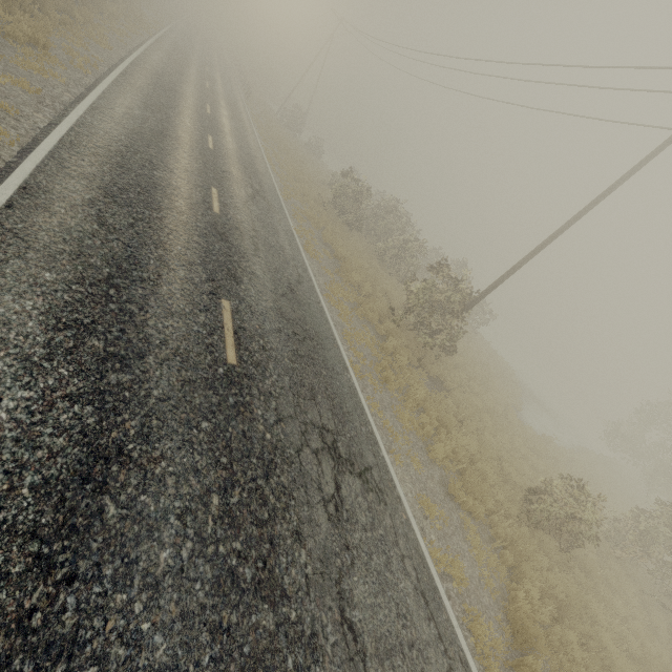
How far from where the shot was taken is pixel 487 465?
32.3 ft

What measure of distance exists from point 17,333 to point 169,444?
2158 millimetres

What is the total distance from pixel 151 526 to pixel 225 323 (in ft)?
12.3

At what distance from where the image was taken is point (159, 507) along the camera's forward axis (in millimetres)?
3596

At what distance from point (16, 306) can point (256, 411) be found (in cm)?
336

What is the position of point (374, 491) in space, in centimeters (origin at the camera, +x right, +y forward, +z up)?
(70, 616, -286)

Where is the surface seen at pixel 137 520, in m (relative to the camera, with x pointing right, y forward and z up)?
(-2.01, 3.39, -1.86)

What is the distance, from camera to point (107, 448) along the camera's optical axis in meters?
3.67

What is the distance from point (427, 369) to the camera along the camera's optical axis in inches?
558

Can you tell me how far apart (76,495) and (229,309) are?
167 inches

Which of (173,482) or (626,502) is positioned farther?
(626,502)

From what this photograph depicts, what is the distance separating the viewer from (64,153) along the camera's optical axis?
695cm

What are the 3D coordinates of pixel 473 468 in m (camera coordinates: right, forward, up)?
(4.04, 9.91, -3.92)

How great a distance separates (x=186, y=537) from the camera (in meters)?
3.58

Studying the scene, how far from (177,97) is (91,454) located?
18.1 m

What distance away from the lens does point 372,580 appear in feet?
15.7

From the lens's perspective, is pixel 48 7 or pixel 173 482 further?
pixel 48 7

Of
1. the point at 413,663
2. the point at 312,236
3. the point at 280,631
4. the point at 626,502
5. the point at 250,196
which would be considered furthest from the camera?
the point at 626,502

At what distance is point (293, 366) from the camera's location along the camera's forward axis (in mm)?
7055

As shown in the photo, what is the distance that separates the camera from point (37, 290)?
4.43 meters

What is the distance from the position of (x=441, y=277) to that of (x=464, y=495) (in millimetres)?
8306

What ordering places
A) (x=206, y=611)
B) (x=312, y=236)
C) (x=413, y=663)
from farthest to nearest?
(x=312, y=236) → (x=413, y=663) → (x=206, y=611)
